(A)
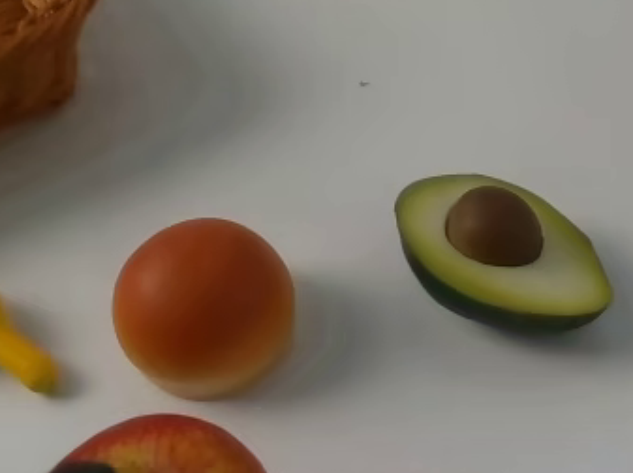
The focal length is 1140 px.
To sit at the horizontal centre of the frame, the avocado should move left.
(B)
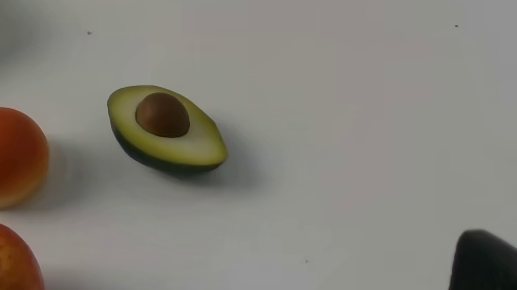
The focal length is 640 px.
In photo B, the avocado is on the left.
